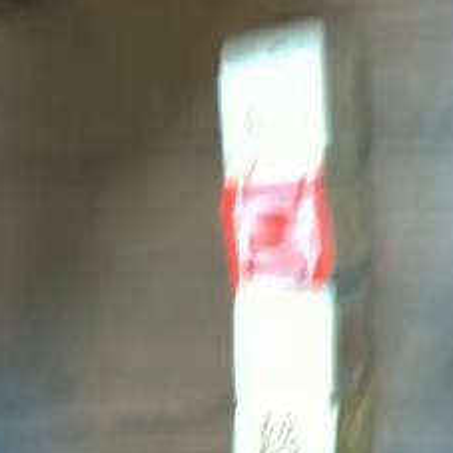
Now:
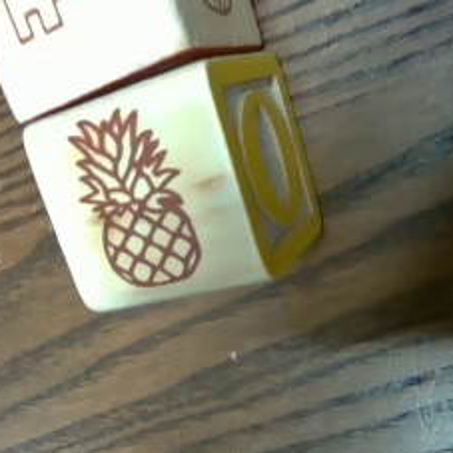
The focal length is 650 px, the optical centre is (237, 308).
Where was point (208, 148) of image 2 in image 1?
out of view
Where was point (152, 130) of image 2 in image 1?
[299, 440]
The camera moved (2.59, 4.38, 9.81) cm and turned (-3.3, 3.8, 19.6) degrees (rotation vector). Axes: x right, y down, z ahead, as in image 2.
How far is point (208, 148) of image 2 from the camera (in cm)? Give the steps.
Same point in image 1: out of view, so can't triangulate
Depth ≈ 8.3 cm
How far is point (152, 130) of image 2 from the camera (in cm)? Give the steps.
Same point in image 1: (299, 440)
Lens distortion: small
Corrected for the turn = (299, 440) rotated by (3.3, -3.8, -19.6) degrees = (290, 381)
Parallax in y = 381 - 130 = 251 px
Pixels from centre = 381 - 308 = 73 px
Depth = (focal length * move down - pixels from centre * move ahead) / parallax = (650 * 4.38 - 73 * 9.81) / 251 = (2847 - 716.13) / 251 = 2130.87 / 251 = 8.5 cm
